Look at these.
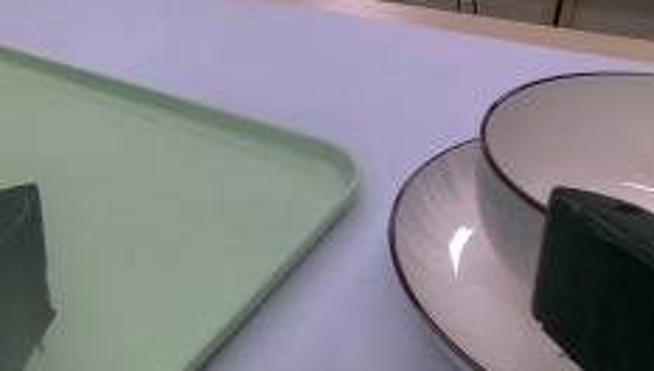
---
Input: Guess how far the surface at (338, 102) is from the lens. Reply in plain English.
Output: The distance from the camera to the surface at (338, 102) comes out to 39.7 centimetres.
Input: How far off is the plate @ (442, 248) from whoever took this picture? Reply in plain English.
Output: The z-distance from the camera to the plate @ (442, 248) is 26.7 centimetres.
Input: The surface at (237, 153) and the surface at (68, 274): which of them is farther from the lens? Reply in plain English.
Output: For the surface at (237, 153) versus the surface at (68, 274), the deeper object is the surface at (237, 153).
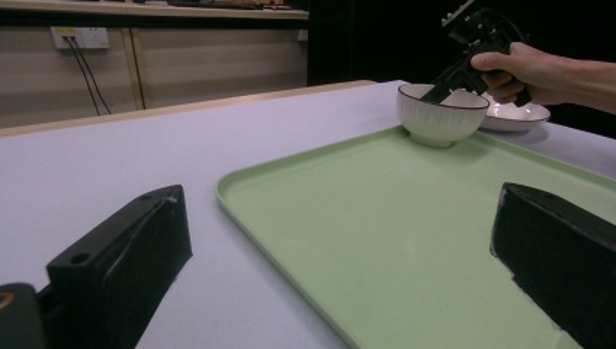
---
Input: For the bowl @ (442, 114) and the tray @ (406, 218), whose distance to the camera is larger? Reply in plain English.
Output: Between the bowl @ (442, 114) and the tray @ (406, 218), the object deeper in the scene is the bowl.
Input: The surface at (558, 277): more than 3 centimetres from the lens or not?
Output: Yes
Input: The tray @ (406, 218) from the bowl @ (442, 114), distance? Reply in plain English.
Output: Going straight from the tray @ (406, 218) to the bowl @ (442, 114) covers 17.3 centimetres.
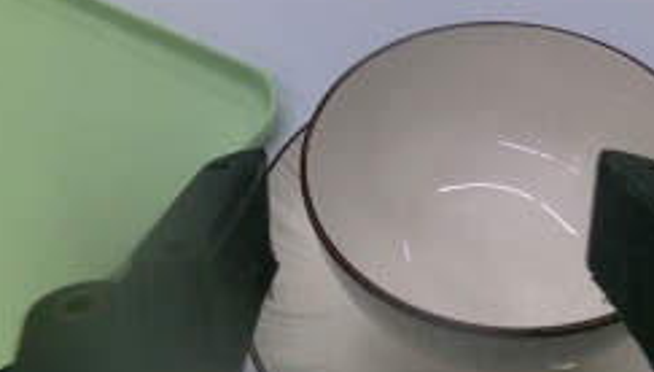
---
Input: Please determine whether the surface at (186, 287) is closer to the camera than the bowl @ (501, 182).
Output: Yes
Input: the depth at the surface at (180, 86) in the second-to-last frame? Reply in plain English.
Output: Seen from the camera, the surface at (180, 86) in the second-to-last frame lies at a depth of 154.3 centimetres.
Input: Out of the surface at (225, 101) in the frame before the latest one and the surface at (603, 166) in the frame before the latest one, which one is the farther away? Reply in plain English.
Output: Of the two, the surface at (225, 101) in the frame before the latest one and the surface at (603, 166) in the frame before the latest one, the farther is the surface at (225, 101) in the frame before the latest one.
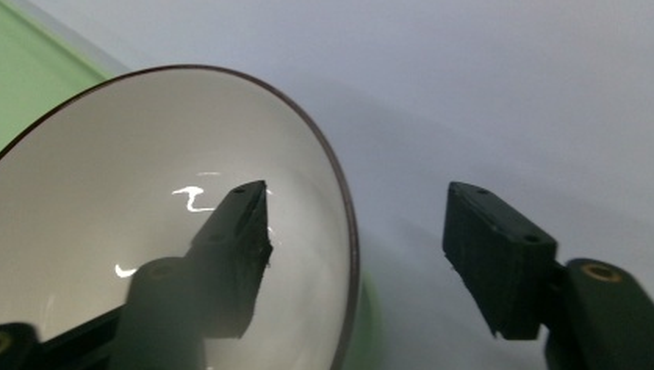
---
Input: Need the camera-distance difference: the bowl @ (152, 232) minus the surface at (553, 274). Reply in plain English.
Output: Compared with the surface at (553, 274), the bowl @ (152, 232) is farther from the lens by 7.3 centimetres.
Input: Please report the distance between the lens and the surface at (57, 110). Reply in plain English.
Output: In camera coordinates, the surface at (57, 110) has a depth of 10.7 centimetres.
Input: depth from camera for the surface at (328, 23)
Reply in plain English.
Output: The surface at (328, 23) has a depth from the camera of 18.4 centimetres.
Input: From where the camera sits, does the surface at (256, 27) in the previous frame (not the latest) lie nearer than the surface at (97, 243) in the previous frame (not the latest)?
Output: No
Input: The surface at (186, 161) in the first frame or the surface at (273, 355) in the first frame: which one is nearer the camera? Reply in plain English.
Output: Looking at the surface at (186, 161) in the first frame and the surface at (273, 355) in the first frame, what sits nearer the lens is the surface at (273, 355) in the first frame.
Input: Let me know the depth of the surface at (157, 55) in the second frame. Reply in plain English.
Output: Relative to the camera, the surface at (157, 55) in the second frame sits at a depth of 141.8 centimetres.
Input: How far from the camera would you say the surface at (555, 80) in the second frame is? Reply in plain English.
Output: Looking through the camera, the surface at (555, 80) in the second frame is about 37.5 centimetres away.
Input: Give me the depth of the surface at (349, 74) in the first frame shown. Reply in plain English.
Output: Relative to the camera, the surface at (349, 74) in the first frame shown sits at a depth of 43.2 centimetres.
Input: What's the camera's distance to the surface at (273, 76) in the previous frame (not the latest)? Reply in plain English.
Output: The depth of the surface at (273, 76) in the previous frame (not the latest) is 30.7 centimetres.
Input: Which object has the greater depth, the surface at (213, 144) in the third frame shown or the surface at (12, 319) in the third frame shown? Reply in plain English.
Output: Depth comparison of the surface at (213, 144) in the third frame shown and the surface at (12, 319) in the third frame shown: the farther is the surface at (213, 144) in the third frame shown.
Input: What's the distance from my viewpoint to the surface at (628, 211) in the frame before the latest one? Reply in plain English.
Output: In camera coordinates, the surface at (628, 211) in the frame before the latest one has a depth of 8.3 centimetres.
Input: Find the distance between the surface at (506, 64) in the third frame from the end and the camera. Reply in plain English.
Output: The distance between the lens and the surface at (506, 64) in the third frame from the end is 39.1 centimetres.
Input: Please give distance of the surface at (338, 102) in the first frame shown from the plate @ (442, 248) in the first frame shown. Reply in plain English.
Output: The distance separating the surface at (338, 102) in the first frame shown and the plate @ (442, 248) in the first frame shown is roughly 15.8 centimetres.
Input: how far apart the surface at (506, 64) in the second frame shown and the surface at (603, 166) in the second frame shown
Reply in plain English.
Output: A string stretched from the surface at (506, 64) in the second frame shown to the surface at (603, 166) in the second frame shown would measure 18.8 centimetres.
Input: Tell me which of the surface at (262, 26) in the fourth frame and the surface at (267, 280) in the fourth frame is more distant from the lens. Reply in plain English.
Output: Ranking the surface at (262, 26) in the fourth frame and the surface at (267, 280) in the fourth frame by depth, the farther comes out as the surface at (262, 26) in the fourth frame.
